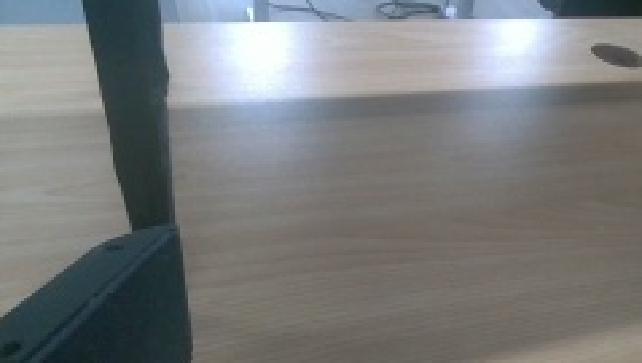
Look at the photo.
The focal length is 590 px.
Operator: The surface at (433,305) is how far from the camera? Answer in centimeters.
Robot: Roughly 24.4 cm.
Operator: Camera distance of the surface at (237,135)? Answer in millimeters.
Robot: Roughly 346 mm.
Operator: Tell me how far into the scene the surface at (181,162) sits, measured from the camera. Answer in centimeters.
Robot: Roughly 32.2 cm.
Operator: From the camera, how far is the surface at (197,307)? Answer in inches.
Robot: Roughly 9.5 in.
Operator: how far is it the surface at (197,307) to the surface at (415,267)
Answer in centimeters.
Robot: Roughly 9.5 cm.
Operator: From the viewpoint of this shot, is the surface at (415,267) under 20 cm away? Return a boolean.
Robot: False
